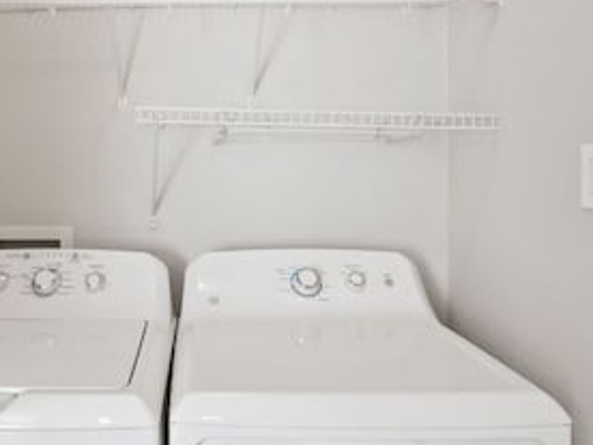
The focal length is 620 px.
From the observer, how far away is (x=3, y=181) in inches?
68.8

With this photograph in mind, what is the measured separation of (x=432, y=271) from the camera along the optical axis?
1978 mm

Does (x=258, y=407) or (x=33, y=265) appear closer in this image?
(x=258, y=407)

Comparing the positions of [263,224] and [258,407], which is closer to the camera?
[258,407]

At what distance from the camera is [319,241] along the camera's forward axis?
1908mm

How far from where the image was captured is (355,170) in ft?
6.30

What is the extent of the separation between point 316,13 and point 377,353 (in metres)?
1.01

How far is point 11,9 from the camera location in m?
1.71

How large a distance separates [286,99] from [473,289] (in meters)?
0.74

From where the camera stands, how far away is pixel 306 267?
5.63 ft

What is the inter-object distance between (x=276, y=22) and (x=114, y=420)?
1.26 m

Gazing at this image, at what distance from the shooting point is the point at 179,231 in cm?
184

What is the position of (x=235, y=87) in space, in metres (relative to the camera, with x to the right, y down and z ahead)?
(-0.19, -0.41, 1.84)

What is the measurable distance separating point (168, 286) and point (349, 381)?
0.67 meters

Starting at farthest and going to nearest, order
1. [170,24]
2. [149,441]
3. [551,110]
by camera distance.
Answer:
[170,24] > [551,110] > [149,441]

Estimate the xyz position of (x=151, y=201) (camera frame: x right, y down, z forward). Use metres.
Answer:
(-0.44, -0.06, 1.82)

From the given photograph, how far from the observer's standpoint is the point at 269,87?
186 centimetres

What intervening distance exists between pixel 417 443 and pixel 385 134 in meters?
1.01

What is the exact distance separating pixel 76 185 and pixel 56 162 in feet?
0.30

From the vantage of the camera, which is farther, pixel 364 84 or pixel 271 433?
pixel 364 84

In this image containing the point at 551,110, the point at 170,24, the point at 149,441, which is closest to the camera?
the point at 149,441

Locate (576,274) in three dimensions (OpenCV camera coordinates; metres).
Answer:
(0.53, 0.10, 1.34)

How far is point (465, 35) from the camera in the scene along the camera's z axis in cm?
182
